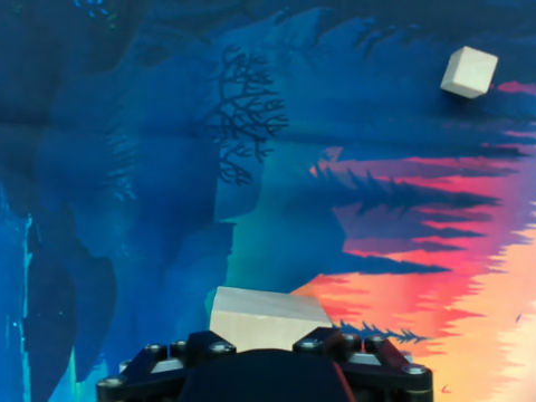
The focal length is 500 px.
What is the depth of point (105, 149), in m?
0.30
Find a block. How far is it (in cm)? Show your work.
Location: (472, 63)
Edges: (448, 66), (490, 80)
Size in the image = sqrt((490 - 448)**2 + (80 - 66)**2) = 44 px
Actual size ~ 2.4 cm
Depth = focal length * actual size / size in the image = 500 * 2.4 / 44 = 27.3 cm
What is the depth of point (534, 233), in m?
0.30
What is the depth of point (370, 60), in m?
0.29
